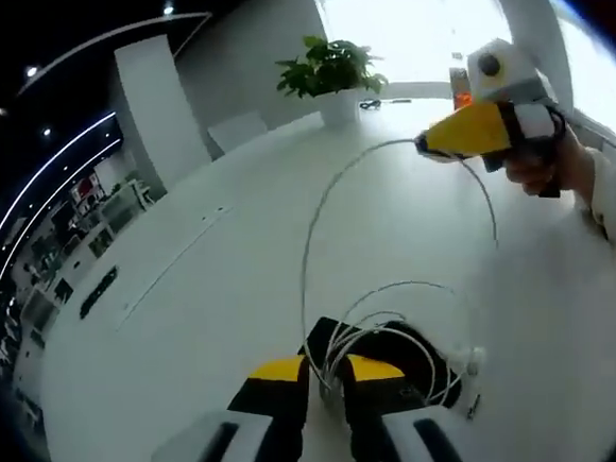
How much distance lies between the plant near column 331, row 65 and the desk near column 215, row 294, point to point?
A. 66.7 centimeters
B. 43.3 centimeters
A.

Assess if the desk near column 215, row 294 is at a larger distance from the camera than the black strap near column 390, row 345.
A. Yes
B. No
A.

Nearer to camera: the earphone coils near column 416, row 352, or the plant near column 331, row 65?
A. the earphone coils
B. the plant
A.

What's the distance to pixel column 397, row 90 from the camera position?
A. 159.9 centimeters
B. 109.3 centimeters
A.

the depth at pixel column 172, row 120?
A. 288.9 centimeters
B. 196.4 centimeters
B.

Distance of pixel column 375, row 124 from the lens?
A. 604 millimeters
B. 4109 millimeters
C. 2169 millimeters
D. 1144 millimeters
A.

